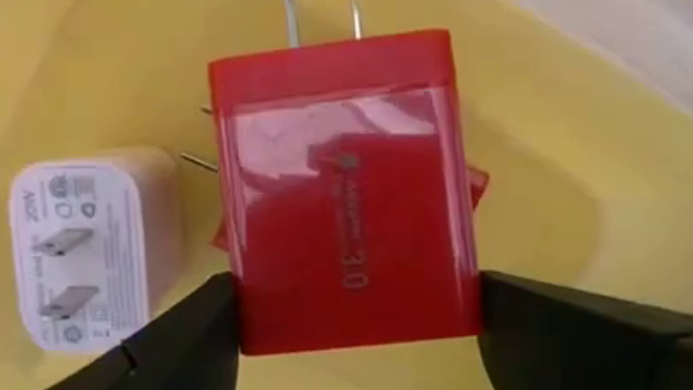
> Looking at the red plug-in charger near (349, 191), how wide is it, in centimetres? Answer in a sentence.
From the image, the width of the red plug-in charger near (349, 191) is estimated at 4.3 cm.
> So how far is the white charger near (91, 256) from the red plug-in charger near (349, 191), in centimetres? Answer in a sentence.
The vector from the white charger near (91, 256) to the red plug-in charger near (349, 191) has a length of 5.7 cm.
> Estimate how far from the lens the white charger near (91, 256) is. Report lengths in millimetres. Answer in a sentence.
The distance from the camera to the white charger near (91, 256) is 116 mm.
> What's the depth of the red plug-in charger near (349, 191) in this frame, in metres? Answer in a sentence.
The red plug-in charger near (349, 191) sits 0.098 m from the camera.
